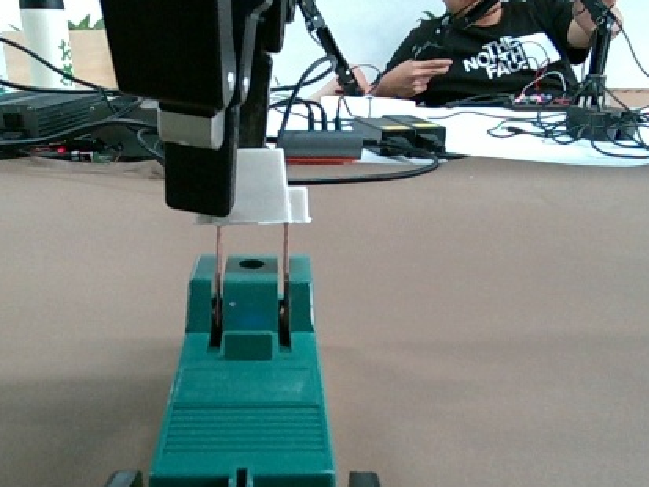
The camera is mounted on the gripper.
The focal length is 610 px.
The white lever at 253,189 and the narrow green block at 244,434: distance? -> 9.6 cm.
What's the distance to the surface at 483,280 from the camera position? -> 34.0 cm.
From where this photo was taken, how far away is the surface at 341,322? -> 28.4 cm.
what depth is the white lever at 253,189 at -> 21.8 cm.
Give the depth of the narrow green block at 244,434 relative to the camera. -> 14.9 cm.
